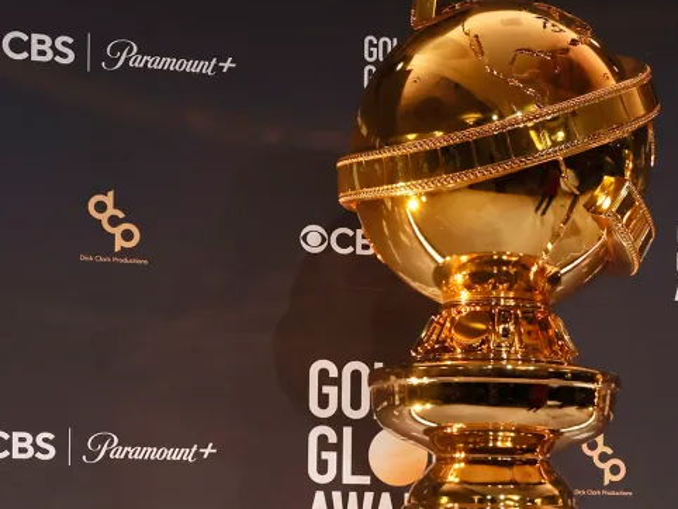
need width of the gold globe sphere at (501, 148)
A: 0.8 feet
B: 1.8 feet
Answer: B: 1.8 feet
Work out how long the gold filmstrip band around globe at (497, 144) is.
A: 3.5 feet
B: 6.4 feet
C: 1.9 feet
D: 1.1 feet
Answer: C: 1.9 feet
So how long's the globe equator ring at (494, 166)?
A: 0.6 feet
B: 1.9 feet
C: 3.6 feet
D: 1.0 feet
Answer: B: 1.9 feet
